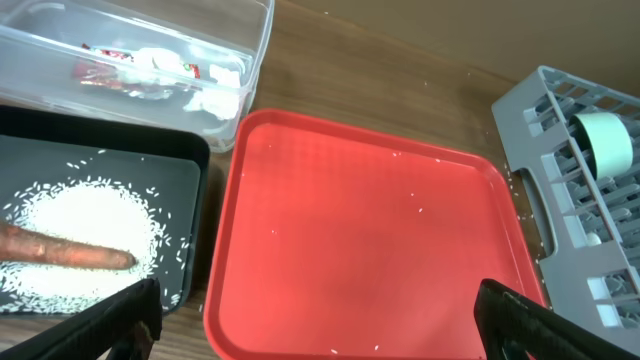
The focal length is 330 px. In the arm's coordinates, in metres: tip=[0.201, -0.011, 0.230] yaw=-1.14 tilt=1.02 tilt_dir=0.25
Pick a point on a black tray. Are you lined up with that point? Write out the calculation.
Black tray: pixel (47, 140)
Going straight down, the gripper lands at: (241, 347)
Error right in the picture ≈ -0.222 m
Error up in the picture ≈ 0.182 m
Picture right, in the arm's axes = (cos(yaw), sin(yaw)) = (cos(-1.14), sin(-1.14)) = (0.418, -0.909)
Picture up, in the arm's axes = (-sin(yaw), cos(yaw)) = (0.909, 0.418)
Move = error right × picture right + error up × picture up = -0.222 × (0.418, -0.909) + 0.182 × (0.909, 0.418) = (0.073, 0.278) m
New position = tip + move = (0.201, -0.011) + (0.073, 0.278) = (0.274, 0.267) m
Distance to move = √(0.073² + 0.278²) = 0.287 m
Lined up (within 0.02 m)? 0.287 ≥ 0.02, so no
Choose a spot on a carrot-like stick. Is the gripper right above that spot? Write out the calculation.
Carrot-like stick: pixel (27, 246)
Going straight down, the gripper lands at: (241, 347)
Error right in the picture ≈ -0.190 m
Error up in the picture ≈ 0.070 m
Picture right, in the arm's axes = (cos(yaw), sin(yaw)) = (cos(-1.14), sin(-1.14)) = (0.418, -0.909)
Picture up, in the arm's axes = (-sin(yaw), cos(yaw)) = (0.909, 0.418)
Move = error right × picture right + error up × picture up = -0.190 × (0.418, -0.909) + 0.070 × (0.909, 0.418) = (-0.016, 0.202) m
New position = tip + move = (0.201, -0.011) + (-0.016, 0.202) = (0.185, 0.191) m
Distance to move = √((-0.016)² + 0.202²) = 0.203 m
Lined up (within 0.02 m)? 0.203 ≥ 0.02, so no
